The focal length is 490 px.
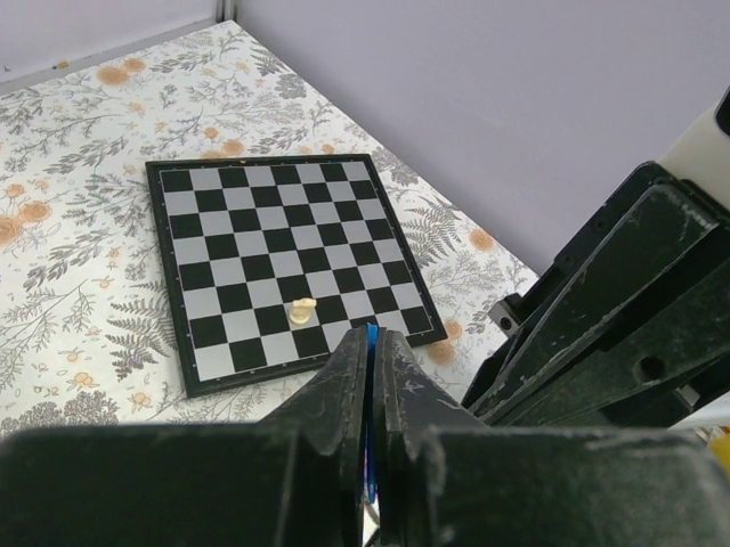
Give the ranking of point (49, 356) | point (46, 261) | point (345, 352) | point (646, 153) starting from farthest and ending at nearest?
point (646, 153) > point (46, 261) > point (49, 356) > point (345, 352)

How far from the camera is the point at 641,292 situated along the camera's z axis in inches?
5.78

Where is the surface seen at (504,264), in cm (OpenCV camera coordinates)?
(21.7, -1.3, 75.2)

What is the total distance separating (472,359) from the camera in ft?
2.117

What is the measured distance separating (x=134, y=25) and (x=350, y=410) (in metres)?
0.870

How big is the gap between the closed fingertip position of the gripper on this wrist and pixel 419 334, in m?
0.480

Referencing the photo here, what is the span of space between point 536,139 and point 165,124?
1.703 ft

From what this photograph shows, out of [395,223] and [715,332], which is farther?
[395,223]

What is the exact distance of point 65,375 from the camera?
19.61 inches

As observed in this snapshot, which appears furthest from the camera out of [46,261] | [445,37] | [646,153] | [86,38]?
[86,38]

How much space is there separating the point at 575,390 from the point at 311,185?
0.591 meters

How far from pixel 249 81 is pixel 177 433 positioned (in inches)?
33.41

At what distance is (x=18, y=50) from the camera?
2.188ft

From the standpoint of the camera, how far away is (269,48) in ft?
2.872

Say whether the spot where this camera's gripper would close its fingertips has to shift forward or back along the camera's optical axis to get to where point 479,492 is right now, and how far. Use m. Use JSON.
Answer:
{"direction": "back", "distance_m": 0.119}

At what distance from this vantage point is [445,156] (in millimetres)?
776

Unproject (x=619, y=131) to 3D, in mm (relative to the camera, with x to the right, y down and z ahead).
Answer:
(317, -176, 594)

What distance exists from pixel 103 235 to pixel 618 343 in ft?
1.940

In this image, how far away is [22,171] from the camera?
23.73 inches

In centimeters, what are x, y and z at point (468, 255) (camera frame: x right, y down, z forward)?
(15.8, -2.7, 74.2)

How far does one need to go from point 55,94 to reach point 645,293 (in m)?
0.771

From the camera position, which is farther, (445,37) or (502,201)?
(502,201)

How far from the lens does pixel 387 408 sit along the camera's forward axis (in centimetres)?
8.4

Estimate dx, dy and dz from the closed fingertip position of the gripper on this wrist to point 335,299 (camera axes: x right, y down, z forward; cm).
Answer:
(-3.9, 1.1, 46.1)

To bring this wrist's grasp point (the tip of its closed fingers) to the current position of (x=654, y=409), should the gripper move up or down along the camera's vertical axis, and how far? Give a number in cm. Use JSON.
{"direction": "down", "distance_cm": 2.7}

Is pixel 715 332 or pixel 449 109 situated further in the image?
pixel 449 109

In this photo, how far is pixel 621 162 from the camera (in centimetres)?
61.3
